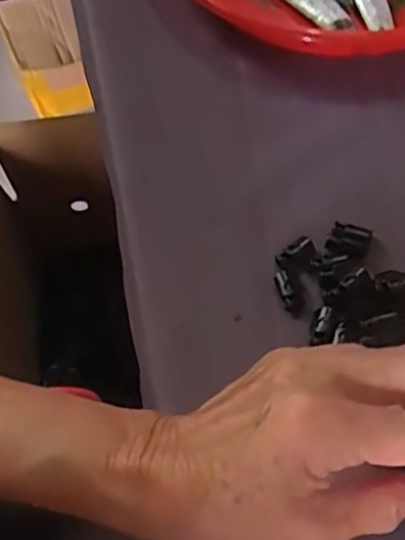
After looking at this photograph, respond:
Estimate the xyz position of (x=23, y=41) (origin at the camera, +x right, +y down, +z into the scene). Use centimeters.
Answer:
(-25.2, -32.4, 97.2)

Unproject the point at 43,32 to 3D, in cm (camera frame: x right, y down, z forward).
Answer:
(-22.1, -33.4, 96.1)

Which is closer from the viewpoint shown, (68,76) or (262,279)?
(262,279)

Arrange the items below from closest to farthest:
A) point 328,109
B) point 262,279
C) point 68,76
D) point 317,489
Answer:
point 317,489, point 262,279, point 328,109, point 68,76

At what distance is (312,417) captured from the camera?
0.688ft

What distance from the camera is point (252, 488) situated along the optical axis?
0.219 metres

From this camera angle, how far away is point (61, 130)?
28.42 inches

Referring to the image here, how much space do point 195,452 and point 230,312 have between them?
10.0 centimetres

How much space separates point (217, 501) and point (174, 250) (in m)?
0.157

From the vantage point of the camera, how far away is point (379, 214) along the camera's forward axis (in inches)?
13.62

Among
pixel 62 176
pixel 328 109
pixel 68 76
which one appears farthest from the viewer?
pixel 68 76

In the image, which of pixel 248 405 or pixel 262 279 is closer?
pixel 248 405

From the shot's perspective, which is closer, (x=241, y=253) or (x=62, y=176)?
(x=241, y=253)

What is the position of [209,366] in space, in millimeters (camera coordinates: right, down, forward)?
(4, 50, 327)

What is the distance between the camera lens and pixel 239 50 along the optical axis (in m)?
0.423

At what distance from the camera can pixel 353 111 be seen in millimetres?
380

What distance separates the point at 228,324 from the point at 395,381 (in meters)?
0.113

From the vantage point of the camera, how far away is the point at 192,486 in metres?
0.230

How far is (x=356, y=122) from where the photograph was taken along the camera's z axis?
1.235ft

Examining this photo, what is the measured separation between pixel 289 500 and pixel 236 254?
0.149m

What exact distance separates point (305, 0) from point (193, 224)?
7.02 inches

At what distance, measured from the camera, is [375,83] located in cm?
38.7

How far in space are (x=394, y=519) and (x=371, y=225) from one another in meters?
0.164
